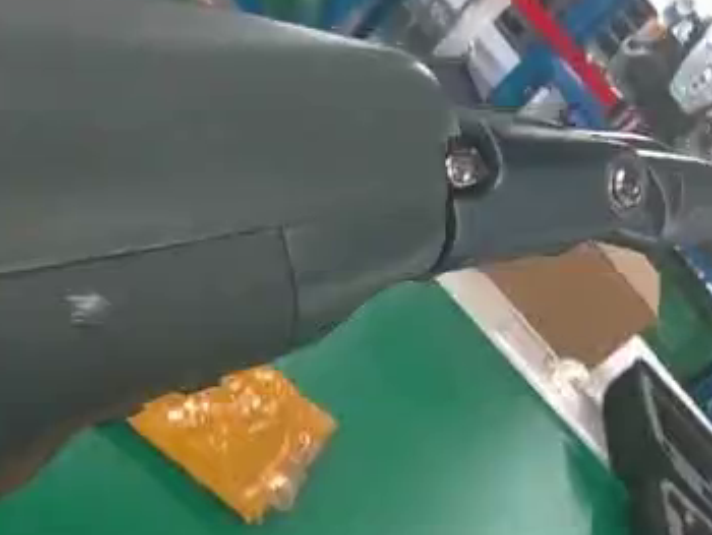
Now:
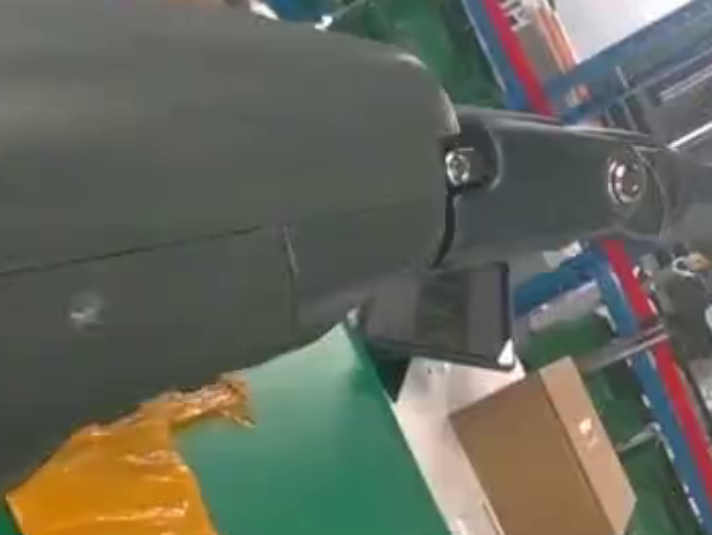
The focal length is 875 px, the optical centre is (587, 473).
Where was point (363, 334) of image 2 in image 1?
hidden
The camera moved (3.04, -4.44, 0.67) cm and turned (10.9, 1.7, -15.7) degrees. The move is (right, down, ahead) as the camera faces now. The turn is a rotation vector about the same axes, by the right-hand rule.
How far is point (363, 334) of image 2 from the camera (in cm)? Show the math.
Match in image 1: hidden, so can't triangulate
Estimated depth ≈ 81.3 cm
